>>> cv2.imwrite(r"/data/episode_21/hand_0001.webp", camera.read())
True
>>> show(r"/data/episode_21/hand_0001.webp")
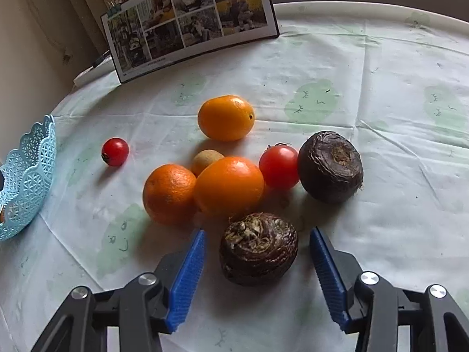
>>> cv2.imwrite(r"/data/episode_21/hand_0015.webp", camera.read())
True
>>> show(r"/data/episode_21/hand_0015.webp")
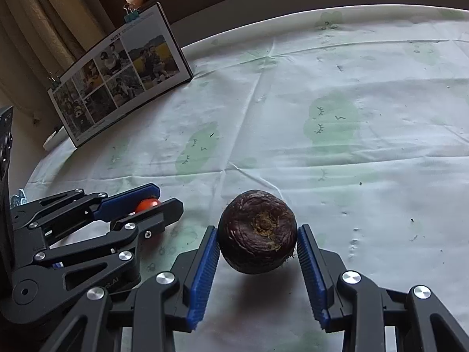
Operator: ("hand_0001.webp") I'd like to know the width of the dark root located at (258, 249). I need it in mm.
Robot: About 38 mm.
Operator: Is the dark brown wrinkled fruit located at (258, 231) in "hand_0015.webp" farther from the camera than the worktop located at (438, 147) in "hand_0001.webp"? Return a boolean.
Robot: False
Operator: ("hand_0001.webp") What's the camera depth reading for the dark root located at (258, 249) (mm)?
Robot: About 107 mm.
